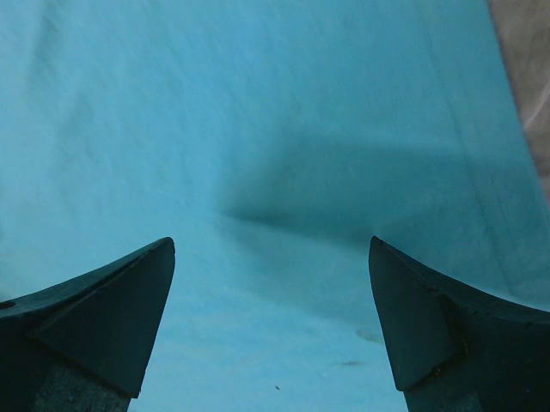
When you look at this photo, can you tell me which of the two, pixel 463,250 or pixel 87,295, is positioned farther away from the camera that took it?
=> Pixel 463,250.
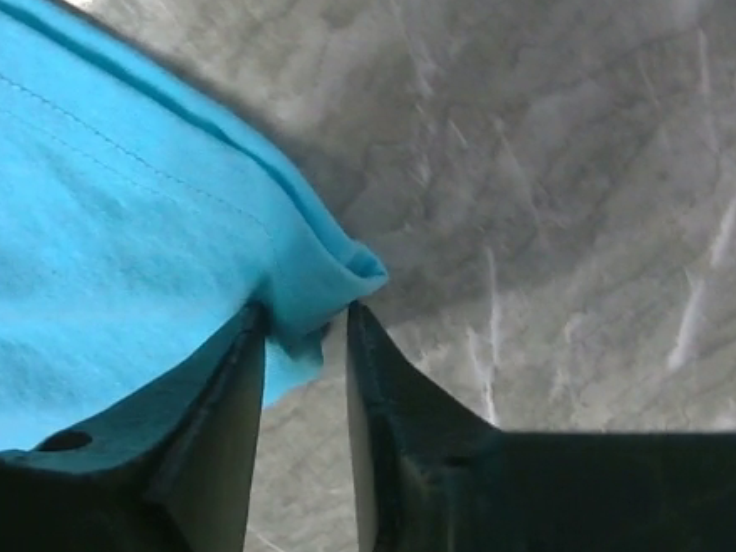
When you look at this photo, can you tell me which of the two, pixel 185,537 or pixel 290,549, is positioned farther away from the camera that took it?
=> Pixel 290,549.
